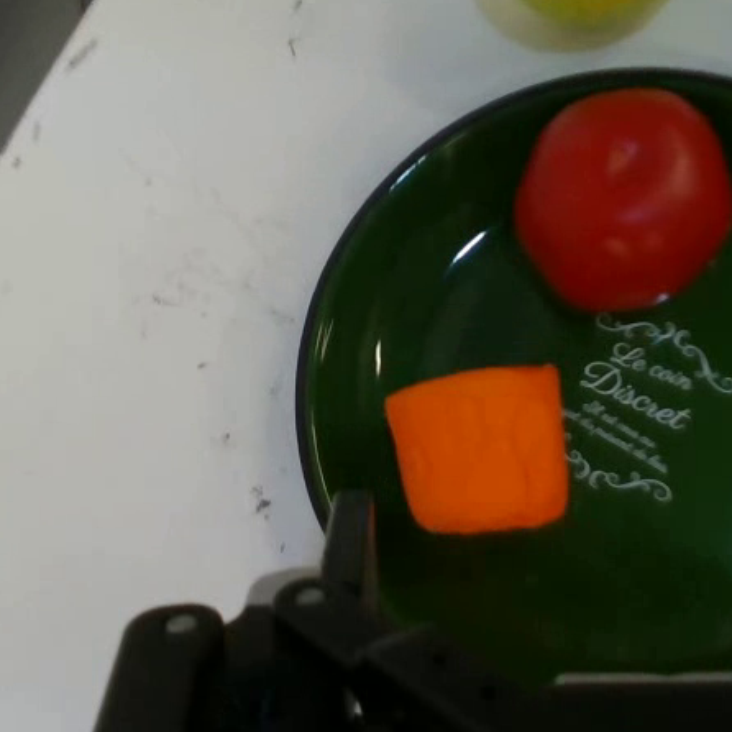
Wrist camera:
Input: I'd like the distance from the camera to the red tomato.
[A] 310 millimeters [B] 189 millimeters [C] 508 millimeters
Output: A
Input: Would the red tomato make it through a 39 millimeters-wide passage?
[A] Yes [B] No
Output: B
